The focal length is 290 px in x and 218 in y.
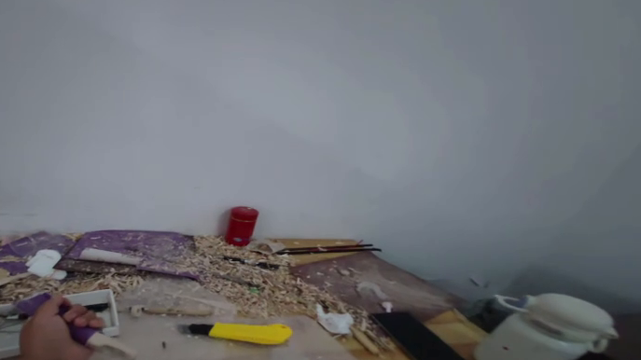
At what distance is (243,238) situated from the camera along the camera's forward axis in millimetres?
704

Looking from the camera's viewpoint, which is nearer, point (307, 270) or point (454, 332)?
point (454, 332)

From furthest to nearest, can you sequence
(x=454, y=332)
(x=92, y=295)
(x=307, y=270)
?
1. (x=307, y=270)
2. (x=454, y=332)
3. (x=92, y=295)

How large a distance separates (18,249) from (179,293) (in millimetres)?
369

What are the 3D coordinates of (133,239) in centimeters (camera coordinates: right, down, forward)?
(-41.8, 17.9, 57.0)

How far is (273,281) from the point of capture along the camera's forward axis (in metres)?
0.57

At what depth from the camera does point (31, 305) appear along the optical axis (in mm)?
229

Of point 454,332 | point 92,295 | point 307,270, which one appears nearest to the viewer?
point 92,295

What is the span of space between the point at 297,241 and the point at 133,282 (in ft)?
1.59

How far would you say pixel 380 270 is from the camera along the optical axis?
2.517 ft

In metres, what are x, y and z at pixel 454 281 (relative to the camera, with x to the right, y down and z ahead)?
(0.490, 0.536, 1.347)

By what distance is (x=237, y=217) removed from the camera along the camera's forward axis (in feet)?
2.26

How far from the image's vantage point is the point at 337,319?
1.620ft

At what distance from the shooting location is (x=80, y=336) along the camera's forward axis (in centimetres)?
22.1

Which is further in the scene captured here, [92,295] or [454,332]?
[454,332]

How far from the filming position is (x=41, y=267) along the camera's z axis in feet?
1.23

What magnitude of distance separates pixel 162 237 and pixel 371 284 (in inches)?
19.26

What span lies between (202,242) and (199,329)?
12.50 inches

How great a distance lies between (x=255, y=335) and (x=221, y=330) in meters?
0.05

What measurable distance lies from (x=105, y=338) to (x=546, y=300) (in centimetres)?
55.7

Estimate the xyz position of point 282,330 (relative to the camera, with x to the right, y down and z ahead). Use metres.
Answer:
(-0.048, 0.304, 0.423)

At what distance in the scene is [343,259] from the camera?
0.77 m
